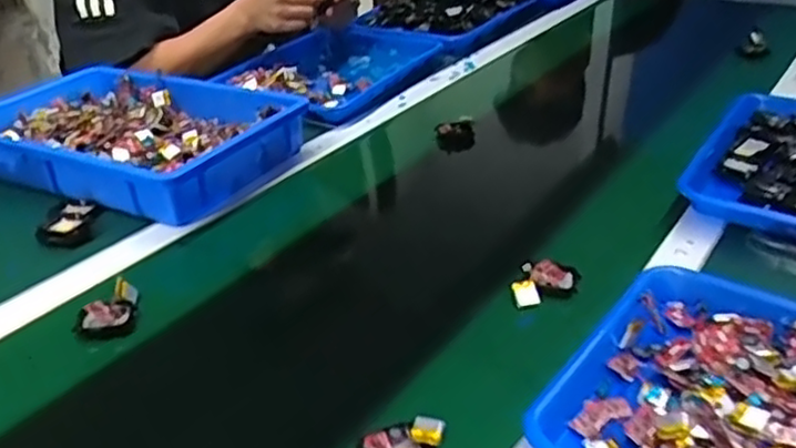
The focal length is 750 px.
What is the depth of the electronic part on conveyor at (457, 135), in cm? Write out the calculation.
Opposite edges: (435, 135), (474, 135)
Physical span ≈ 5.1 cm
Span in the image = 474 - 435 = 39 px
Distance = focal length * physical span / span in the image = 750 * 5.1 / 39 = 98.1 cm
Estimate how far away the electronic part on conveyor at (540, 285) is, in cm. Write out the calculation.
Opposite edges: (510, 289), (577, 271)
Physical span ≈ 6.0 cm
Span in the image = sqrt((577 - 510)^2 + (289 - 271)^2) = 69 px
Distance = focal length * physical span / span in the image = 750 * 6.0 / 69 = 65.2 cm
